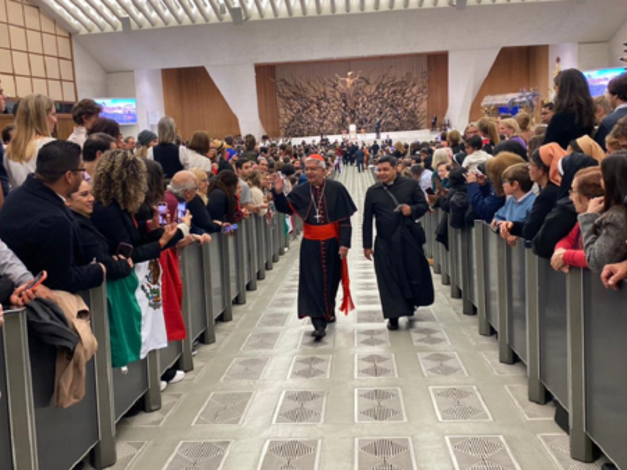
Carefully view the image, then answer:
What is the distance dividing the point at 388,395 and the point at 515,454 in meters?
1.04

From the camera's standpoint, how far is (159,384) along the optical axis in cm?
404

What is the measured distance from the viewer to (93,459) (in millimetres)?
3280

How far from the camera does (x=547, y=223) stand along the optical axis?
10.9 feet

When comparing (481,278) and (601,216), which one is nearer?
(601,216)

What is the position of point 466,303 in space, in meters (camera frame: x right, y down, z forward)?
(1.45, 0.65, 6.19)

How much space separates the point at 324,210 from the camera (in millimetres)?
5844

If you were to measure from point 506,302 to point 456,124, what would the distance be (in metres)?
25.0

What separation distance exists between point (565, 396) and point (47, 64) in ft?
77.7

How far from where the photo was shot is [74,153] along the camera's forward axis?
2903mm

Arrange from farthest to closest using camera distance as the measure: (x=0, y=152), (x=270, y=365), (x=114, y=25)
1. (x=114, y=25)
2. (x=270, y=365)
3. (x=0, y=152)

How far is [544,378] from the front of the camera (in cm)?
375

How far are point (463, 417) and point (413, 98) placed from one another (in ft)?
105

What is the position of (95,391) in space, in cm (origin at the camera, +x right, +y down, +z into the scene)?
(-107, 76, 318)

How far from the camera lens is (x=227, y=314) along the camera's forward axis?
630 cm

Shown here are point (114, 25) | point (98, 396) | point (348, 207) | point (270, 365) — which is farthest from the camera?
point (114, 25)

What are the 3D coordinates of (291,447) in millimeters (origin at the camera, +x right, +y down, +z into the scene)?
(-117, 1112, 3422)

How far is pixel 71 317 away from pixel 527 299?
2548 mm

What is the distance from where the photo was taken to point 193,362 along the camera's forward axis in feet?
16.4

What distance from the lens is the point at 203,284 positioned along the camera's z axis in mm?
5272

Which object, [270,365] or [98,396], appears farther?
[270,365]

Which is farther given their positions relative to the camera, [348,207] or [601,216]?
[348,207]

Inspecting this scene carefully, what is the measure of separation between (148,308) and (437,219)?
4828 millimetres
